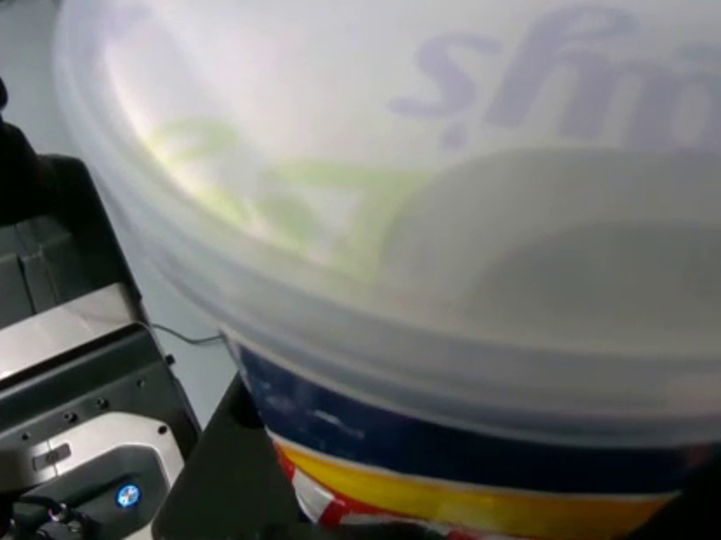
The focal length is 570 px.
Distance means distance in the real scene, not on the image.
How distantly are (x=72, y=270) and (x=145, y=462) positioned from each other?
0.620 feet

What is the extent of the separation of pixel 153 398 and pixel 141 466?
53 millimetres

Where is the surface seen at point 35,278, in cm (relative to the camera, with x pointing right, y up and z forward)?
(-28.3, -0.8, 51.3)

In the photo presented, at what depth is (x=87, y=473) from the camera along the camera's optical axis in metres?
0.432

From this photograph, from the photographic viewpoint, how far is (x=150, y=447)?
1.429 feet

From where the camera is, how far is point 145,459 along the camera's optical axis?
439mm

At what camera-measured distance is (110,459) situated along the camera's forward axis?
43.6cm

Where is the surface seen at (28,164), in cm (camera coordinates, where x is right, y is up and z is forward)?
(-29.6, 9.4, 52.8)

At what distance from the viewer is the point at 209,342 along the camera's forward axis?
4.553ft

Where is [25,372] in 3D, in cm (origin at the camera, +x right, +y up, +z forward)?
(-26.4, -8.1, 46.4)

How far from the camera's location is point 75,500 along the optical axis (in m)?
0.432

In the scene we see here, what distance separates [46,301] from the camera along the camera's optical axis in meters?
0.500

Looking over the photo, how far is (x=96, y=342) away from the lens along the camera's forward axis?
18.79 inches

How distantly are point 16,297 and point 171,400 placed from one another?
0.550 ft

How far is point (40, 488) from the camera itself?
0.415m

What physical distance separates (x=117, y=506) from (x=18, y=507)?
0.065 m
